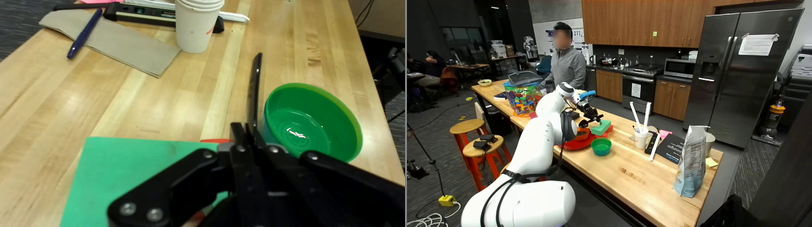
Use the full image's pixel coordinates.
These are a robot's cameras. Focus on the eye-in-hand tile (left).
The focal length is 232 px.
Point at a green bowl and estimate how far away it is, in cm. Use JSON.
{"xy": [303, 126], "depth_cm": 33.8}
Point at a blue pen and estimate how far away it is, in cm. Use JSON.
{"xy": [85, 33], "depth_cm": 39.9}
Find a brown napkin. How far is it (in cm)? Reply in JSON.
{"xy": [126, 47], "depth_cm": 40.4}
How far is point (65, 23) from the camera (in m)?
0.41
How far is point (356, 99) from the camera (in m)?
0.41
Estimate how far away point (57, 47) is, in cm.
38.7
